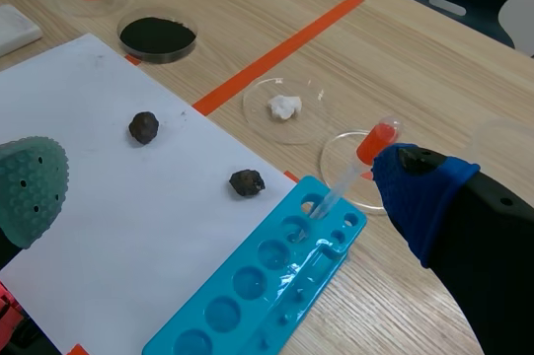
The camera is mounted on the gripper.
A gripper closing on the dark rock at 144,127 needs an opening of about 22 mm.
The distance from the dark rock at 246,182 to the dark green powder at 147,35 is 230 mm.
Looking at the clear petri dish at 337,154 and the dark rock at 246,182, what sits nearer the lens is the dark rock.
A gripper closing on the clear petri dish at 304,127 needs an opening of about 89 mm.
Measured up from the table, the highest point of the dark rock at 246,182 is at 21 mm.
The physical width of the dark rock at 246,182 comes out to 24 mm.
